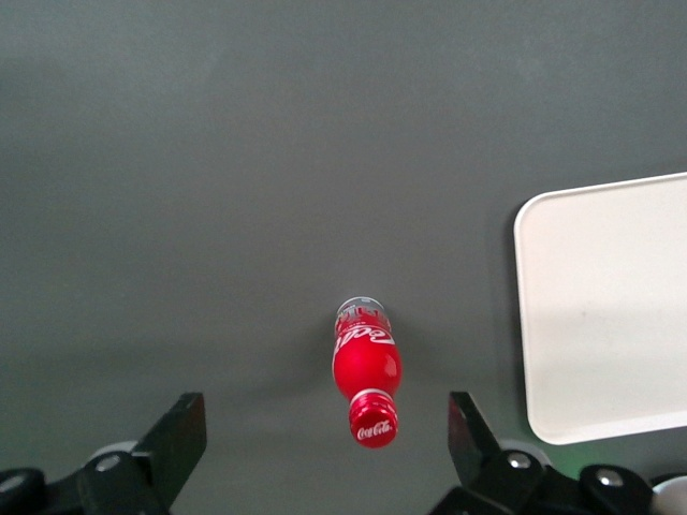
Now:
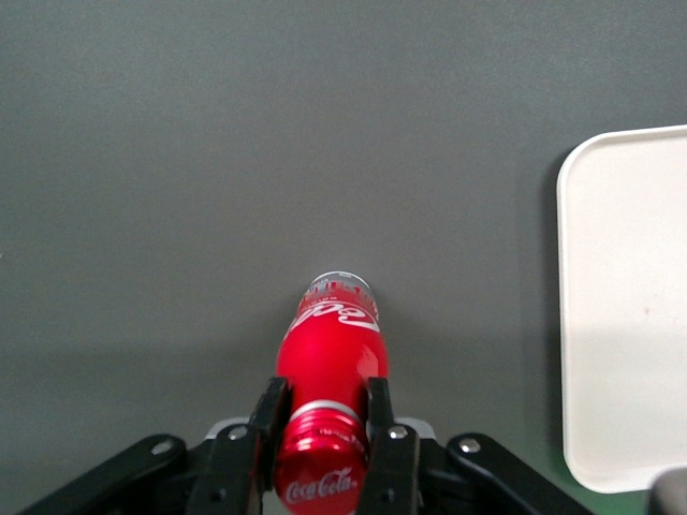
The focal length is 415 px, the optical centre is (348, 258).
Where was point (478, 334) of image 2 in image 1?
[462, 335]
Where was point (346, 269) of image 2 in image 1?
[365, 295]
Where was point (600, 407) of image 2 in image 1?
[553, 383]
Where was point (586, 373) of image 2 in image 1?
[542, 360]
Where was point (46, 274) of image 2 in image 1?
[154, 306]
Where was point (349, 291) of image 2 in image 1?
[371, 314]
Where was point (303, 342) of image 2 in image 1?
[348, 353]
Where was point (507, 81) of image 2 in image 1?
[475, 156]
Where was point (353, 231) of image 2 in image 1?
[370, 267]
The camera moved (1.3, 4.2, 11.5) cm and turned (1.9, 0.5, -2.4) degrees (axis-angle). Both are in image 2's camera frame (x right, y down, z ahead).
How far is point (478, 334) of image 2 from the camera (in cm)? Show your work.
Match in image 1: (462, 335)
Lens distortion: small
With the camera's turn undone = (462, 335) rotated by (-1.9, -0.5, 2.4) degrees = (455, 354)
Shift in x = 455 - 478 = -23 px
Pixels from centre = 455 - 348 = 107 px
Depth = (focal length × move right - pixels from centre × move ahead) / shift = (415 × 1.3 - 107 × 11.5) / (-23) = (539.5 - 1230.5) / (-23) = -691 / (-23) = 30.0 cm
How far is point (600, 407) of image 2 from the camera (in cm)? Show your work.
Match in image 1: (553, 383)
Lens distortion: small
With the camera's turn undone = (553, 383) rotated by (-1.9, -0.5, 2.4) degrees = (545, 406)
Shift in x = 545 - 600 = -55 px
Pixels from centre = 545 - 348 = 197 px
Depth = (focal length × move right - pixels from centre × move ahead) / shift = (415 × 1.3 - 197 × 11.5) / (-55) = (539.5 - 2265.5) / (-55) = -1726 / (-55) = 31.4 cm
